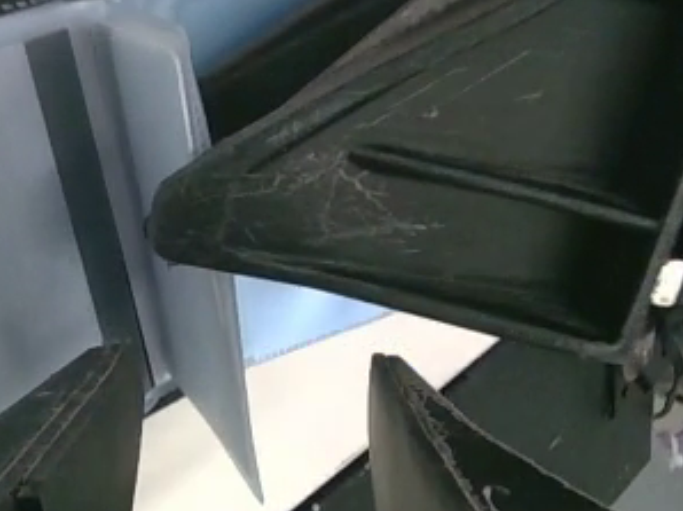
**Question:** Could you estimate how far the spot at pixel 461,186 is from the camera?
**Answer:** ~6.0 inches.

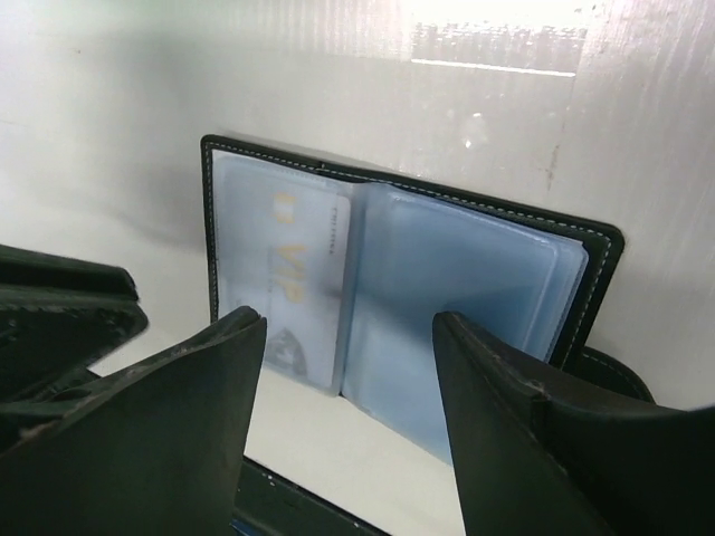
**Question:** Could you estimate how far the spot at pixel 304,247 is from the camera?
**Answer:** ~6.7 inches.

